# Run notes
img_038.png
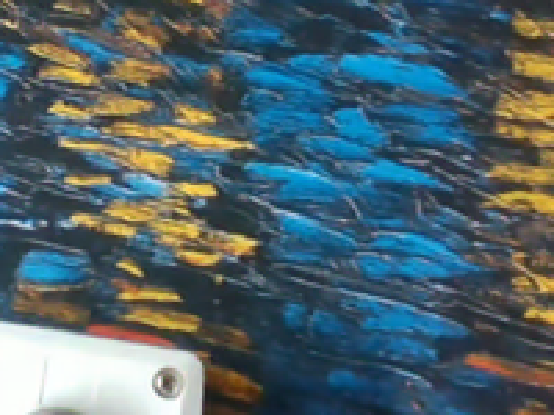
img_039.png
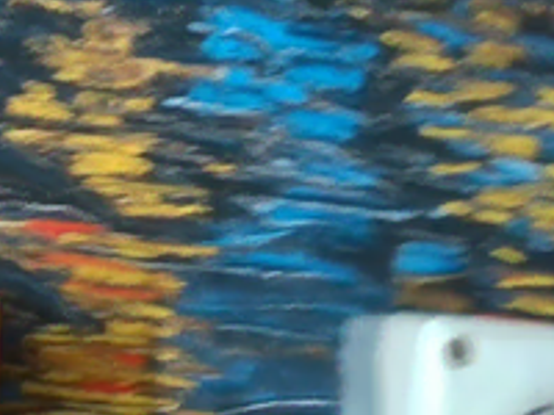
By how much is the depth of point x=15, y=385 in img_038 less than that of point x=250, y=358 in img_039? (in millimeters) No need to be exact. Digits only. 78
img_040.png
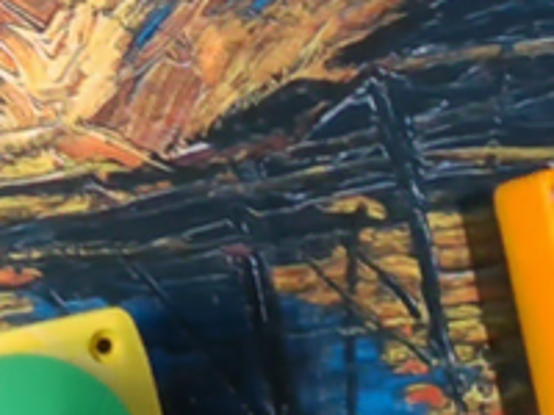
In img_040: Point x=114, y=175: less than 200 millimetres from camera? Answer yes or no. No
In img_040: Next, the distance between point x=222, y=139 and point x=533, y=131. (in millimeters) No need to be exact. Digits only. 95
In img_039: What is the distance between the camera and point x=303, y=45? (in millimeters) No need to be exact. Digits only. 413
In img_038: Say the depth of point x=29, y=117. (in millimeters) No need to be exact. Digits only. 402
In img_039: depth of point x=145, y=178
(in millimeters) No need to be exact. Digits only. 398
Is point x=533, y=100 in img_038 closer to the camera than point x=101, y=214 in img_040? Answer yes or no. No
